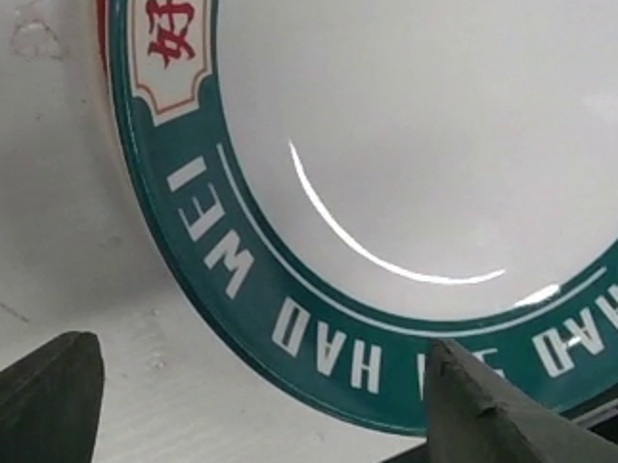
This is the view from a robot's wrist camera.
1. How far is the spot at (23, 270) from me, looking through this camera?
around 197 mm
2. Compute the depth of the spot at (66, 406) in camera coordinates.
around 124 mm
3. In terms of distance from the camera, by what margin does the spot at (330, 456) exceed the spot at (207, 117)?
around 69 mm
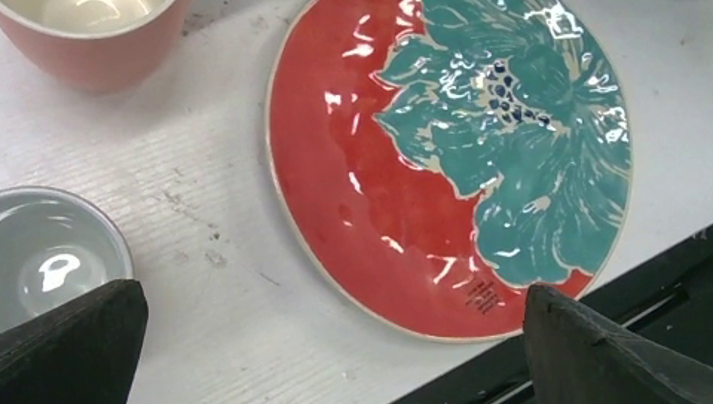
4. How far is the spot at (183, 124) from me, looking through this camera?
around 330 mm
5. Compute the depth of the spot at (554, 69) in camera coordinates.
around 380 mm
6. In terms of distance from the camera, by what margin does the spot at (250, 8) exceed the spot at (60, 208)?
around 112 mm
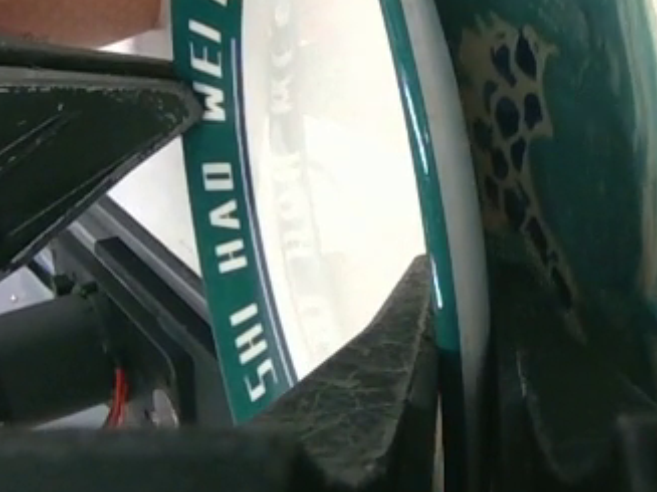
7. How far is the spot at (173, 444) from me, looking through this camera?
around 36 mm
8. Compute the depth of the spot at (372, 426) in camera coordinates.
around 80 mm
9. In terms of distance from the camera, by what margin does the spot at (55, 378) exceed the spot at (649, 370)?
around 360 mm
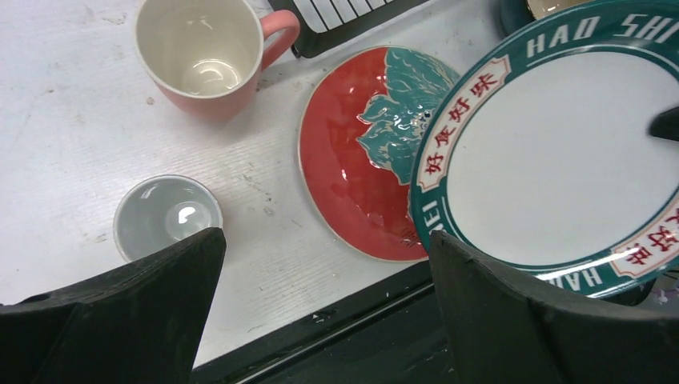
10. How far is the spot at (367, 248) from me, looking through this camera?
around 335 mm
11. Compute the depth of the spot at (58, 213) in camera coordinates.
around 288 mm
